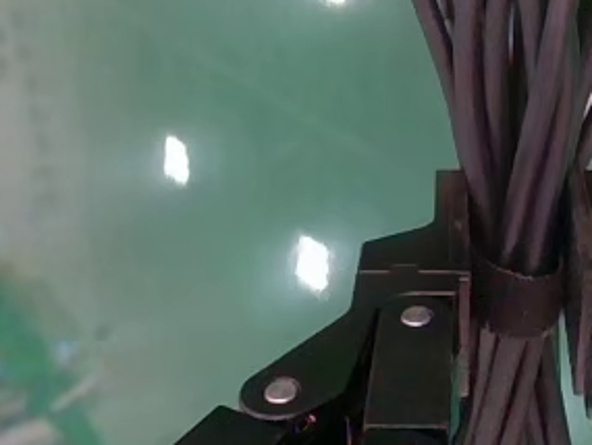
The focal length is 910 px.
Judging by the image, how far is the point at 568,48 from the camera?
133mm

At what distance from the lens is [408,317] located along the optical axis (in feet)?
0.403

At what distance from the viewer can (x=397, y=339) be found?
118mm

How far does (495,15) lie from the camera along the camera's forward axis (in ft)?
0.455

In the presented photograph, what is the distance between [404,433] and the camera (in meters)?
0.099
